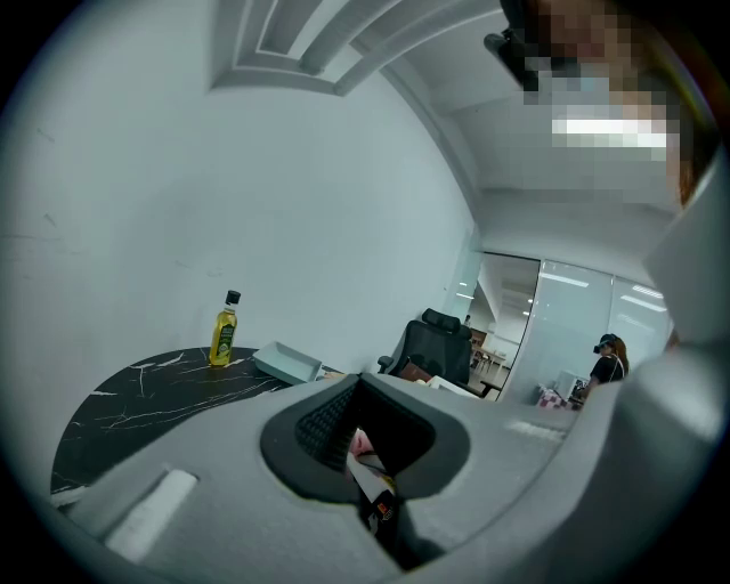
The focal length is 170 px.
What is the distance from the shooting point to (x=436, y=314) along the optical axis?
1542 mm

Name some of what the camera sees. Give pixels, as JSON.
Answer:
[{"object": "counter", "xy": [124, 399]}]

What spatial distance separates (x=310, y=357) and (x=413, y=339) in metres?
1.08

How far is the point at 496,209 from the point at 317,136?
309.4 centimetres

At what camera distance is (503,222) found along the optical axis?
2.24 metres

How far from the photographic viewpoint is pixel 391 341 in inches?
54.82

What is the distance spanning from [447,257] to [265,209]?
1706 millimetres

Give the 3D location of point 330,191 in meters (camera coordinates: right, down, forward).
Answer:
(-0.155, -0.491, 0.780)

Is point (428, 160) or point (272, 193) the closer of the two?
point (272, 193)

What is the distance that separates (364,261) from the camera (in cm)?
101.6

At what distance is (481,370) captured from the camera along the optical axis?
13.536ft

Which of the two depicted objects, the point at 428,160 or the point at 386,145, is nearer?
the point at 386,145

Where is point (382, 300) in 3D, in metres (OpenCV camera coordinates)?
(0.149, 0.075, 1.197)

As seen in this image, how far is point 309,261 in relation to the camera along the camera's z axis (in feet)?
2.65

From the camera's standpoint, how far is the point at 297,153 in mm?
635

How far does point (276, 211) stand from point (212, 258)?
325 mm

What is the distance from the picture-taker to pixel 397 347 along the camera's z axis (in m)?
1.47
